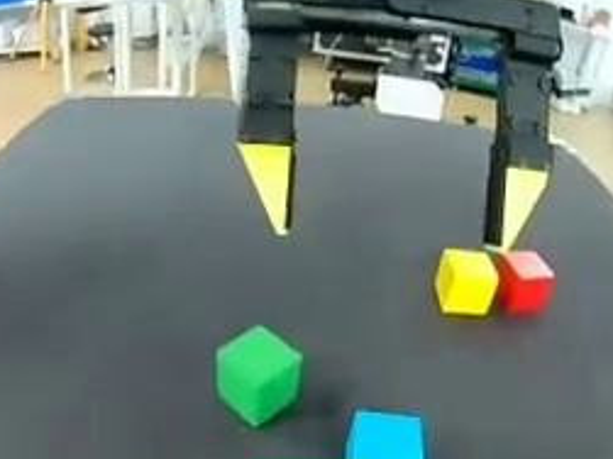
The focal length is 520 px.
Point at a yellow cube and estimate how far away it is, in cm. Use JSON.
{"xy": [467, 274], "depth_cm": 31.2}
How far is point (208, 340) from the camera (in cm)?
28.3
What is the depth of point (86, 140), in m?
0.47
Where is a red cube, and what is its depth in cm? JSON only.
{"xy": [526, 277], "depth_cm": 32.0}
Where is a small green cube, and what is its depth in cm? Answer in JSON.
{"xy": [255, 362], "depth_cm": 23.5}
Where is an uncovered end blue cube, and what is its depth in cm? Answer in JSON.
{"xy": [387, 440], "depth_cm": 21.1}
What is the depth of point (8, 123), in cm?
236.0
